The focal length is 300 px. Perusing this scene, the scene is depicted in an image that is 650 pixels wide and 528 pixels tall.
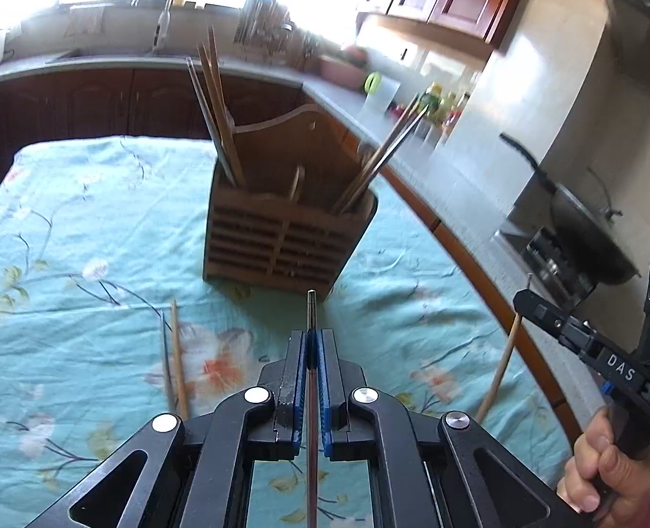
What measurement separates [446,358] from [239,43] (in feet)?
5.150

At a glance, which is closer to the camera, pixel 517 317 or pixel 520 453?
pixel 517 317

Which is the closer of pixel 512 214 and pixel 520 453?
pixel 520 453

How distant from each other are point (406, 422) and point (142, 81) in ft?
4.147

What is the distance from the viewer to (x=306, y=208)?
250 mm

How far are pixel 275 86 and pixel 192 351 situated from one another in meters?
1.164

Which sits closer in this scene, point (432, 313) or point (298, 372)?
point (298, 372)

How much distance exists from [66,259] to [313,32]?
63.34 inches

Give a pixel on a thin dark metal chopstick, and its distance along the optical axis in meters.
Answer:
(312, 313), 0.135 meters

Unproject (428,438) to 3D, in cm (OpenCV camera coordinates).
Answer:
(2.7, 4.5, 6.4)

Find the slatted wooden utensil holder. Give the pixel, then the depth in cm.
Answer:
(284, 240), 27.2 cm

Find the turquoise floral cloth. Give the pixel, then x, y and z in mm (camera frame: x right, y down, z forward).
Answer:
(57, 284), at (-264, 21, 207)

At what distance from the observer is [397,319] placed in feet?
1.176

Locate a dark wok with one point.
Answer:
(584, 230)

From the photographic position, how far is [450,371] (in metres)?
0.326

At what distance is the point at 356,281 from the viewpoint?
380 mm

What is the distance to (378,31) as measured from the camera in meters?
1.424

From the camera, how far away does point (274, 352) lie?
0.266m

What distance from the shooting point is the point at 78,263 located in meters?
0.234

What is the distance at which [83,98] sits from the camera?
2.390ft

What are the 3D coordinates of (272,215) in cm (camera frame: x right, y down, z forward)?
(-4.5, -4.1, 25.2)
